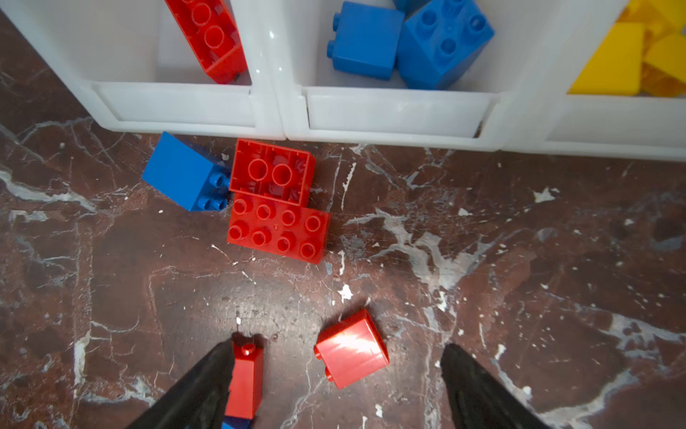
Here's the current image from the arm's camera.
- How far is it from the fingertips to the blue brick seen at <184, 173> in centimeters? Round it.
- I estimate 13 centimetres.
